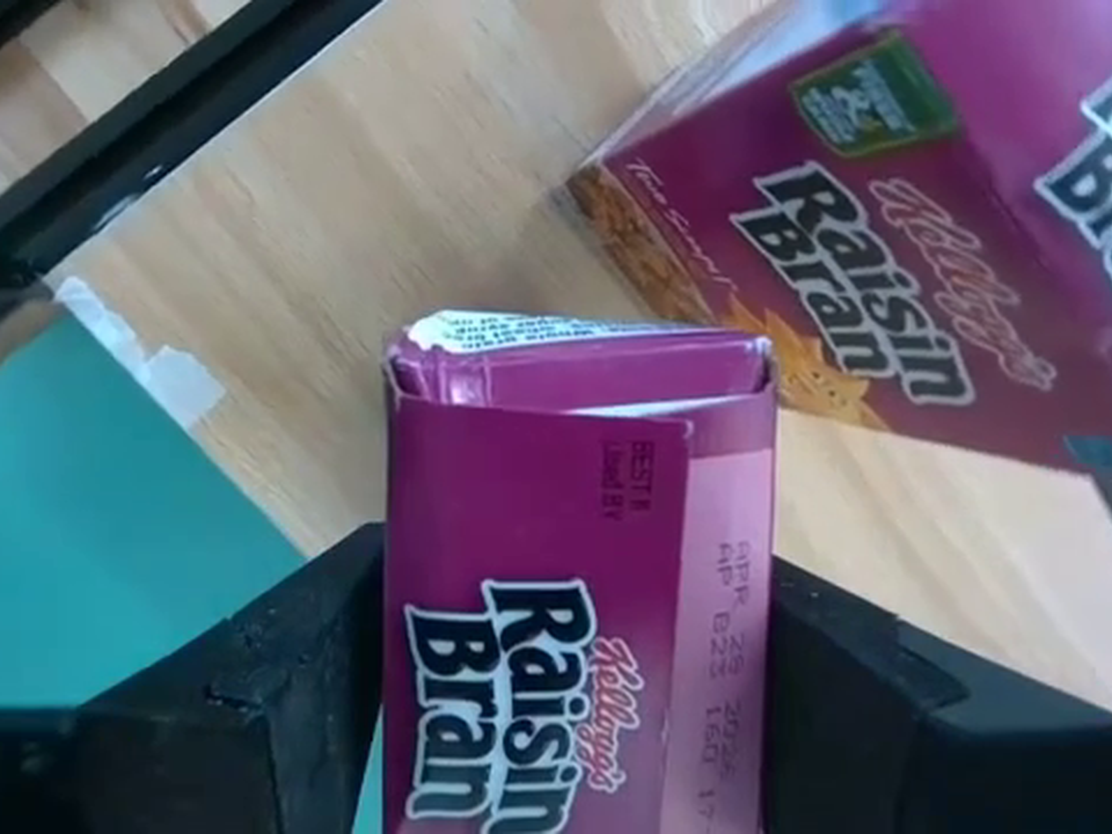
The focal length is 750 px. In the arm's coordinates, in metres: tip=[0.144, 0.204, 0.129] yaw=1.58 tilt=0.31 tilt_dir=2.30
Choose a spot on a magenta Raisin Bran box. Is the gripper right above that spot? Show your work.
Magenta Raisin Bran box: at (571, 580)
Where the gripper would land: (541, 555)
Error right in the image ≈ -0.010 m, after correcting for the viewing angle (in raw pixels, the point is right of the landing spot)
Error up in the image ≈ 0.011 m, after correcting for the viewing angle (in raw pixels, the point is below the landing spot)
Image right, in the arm's axes = (cos(yaw), sin(yaw)) = (cos(1.58), sin(1.58)) = (-0.009, 1.000)
Image up, in the arm's axes = (-sin(yaw), cos(yaw)) = (-1.000, -0.009)
Move = error right × image right + error up × image up = -0.010 × (-0.009, 1.000) + 0.011 × (-1.000, -0.009) = (-0.011, -0.010) m
New position = tip + move = (0.144, 0.204) + (-0.011, -0.010) = (0.133, 0.194) m
Length of the move = √((-0.011)² + (-0.010)²) = 0.015 m
Lined up (within 0.02 m)? 0.015 < 0.02, so yes
